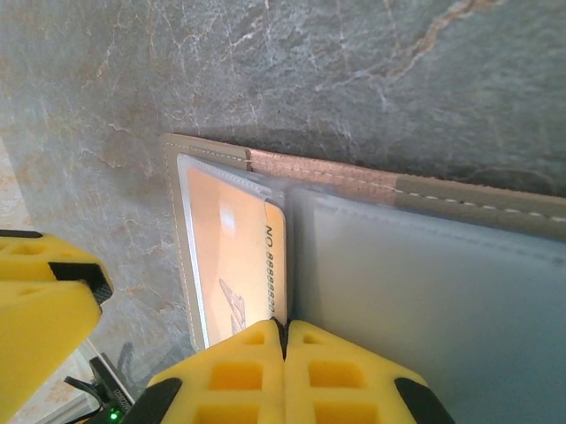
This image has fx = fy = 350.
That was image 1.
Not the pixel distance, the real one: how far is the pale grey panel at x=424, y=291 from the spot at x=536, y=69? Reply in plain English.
roughly 0.040 m

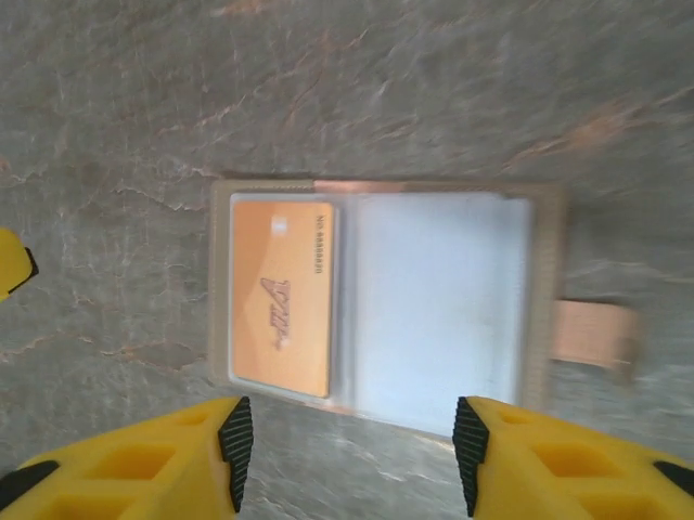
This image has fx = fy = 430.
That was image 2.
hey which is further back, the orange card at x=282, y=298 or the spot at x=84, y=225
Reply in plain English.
The spot at x=84, y=225 is more distant.

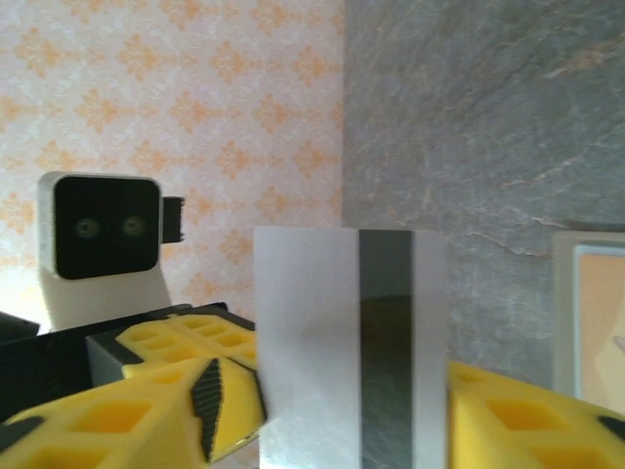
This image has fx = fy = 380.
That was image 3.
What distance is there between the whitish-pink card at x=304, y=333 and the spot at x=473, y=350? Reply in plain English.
It comes to 0.236 m.

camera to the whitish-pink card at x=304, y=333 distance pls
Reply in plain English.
It's roughly 0.091 m from the lens.

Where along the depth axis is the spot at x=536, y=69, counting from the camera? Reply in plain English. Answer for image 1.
I'd estimate 0.052 m.

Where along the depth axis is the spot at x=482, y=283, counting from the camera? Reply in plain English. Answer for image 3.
Roughly 0.270 m from the viewpoint.

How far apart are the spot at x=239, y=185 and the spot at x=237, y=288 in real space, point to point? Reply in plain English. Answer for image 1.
0.034 m or so.

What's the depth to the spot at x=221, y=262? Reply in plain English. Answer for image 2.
Close to 0.222 m.

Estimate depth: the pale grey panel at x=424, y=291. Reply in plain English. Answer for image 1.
Roughly 0.064 m.

